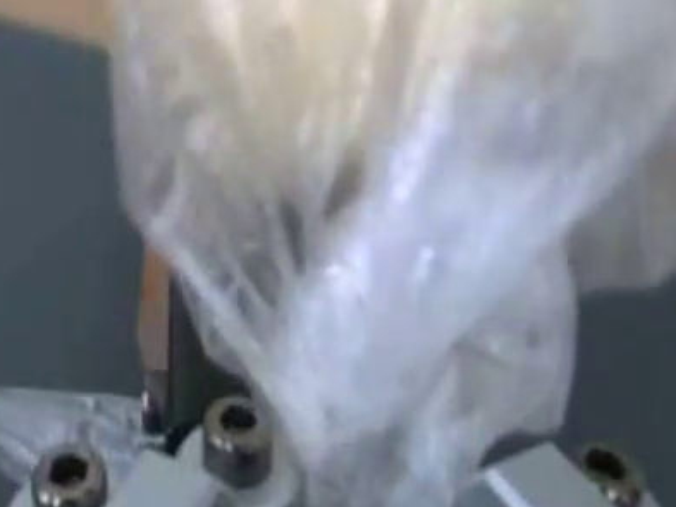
Question: checking depth order, the surface at (x=83, y=143) or the surface at (x=250, y=464) nearer the camera?
Answer: the surface at (x=250, y=464)

Question: Quick one: depth of the surface at (x=107, y=373)?
Answer: roughly 16.5 centimetres

Question: From this vantage point, how far off is the surface at (x=45, y=428)?
Answer: roughly 14.6 centimetres

Question: In this picture, how far from the camera is the surface at (x=33, y=95)?
Answer: roughly 20.8 centimetres

